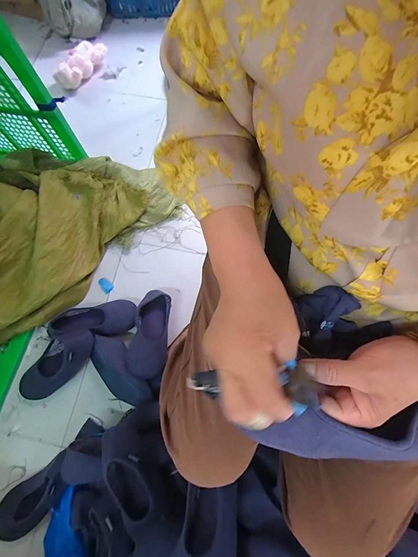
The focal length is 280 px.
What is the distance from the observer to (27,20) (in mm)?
1341

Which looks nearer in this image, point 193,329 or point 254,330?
point 254,330

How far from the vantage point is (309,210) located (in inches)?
8.86

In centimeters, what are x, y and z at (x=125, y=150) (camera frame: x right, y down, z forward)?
(-30.7, -47.2, 102.2)

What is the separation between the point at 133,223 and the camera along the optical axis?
35.14 inches

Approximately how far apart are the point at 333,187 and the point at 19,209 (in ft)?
2.757

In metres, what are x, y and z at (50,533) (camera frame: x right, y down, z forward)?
(-0.375, 0.601, 0.655)

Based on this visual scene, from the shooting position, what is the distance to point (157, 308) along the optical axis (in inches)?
30.90

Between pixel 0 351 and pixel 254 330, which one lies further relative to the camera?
pixel 0 351

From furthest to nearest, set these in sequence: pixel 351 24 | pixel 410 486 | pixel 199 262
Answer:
1. pixel 199 262
2. pixel 410 486
3. pixel 351 24

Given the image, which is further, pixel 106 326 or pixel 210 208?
pixel 106 326

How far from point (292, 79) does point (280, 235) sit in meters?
0.171

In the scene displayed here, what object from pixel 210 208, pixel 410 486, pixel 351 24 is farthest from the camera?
pixel 410 486

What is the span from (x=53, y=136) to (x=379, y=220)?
3.130 feet

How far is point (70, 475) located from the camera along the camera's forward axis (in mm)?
581

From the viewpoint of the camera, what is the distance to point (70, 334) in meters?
0.750

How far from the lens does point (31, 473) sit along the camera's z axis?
28.30 inches

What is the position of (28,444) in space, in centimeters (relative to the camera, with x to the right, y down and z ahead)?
(-48.5, 44.4, 74.5)

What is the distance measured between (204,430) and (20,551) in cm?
77.5

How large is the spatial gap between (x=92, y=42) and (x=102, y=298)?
1087 millimetres

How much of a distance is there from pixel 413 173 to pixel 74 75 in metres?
1.316

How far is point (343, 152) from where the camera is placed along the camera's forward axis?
0.584 feet

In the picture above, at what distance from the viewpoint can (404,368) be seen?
0.232m
